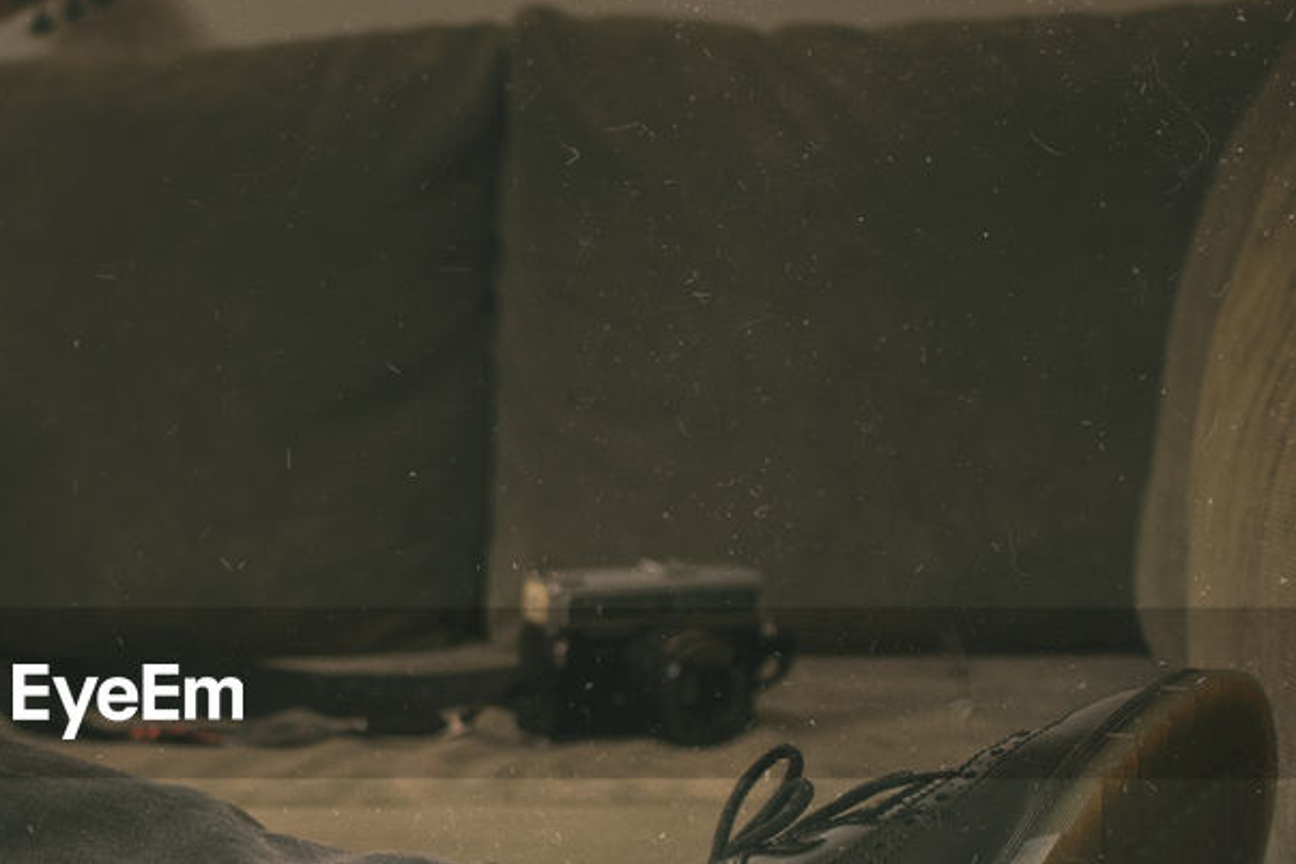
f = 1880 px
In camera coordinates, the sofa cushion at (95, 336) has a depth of 97 centimetres.
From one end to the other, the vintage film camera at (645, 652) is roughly 13 centimetres.
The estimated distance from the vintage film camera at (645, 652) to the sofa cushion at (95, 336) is 33 centimetres.
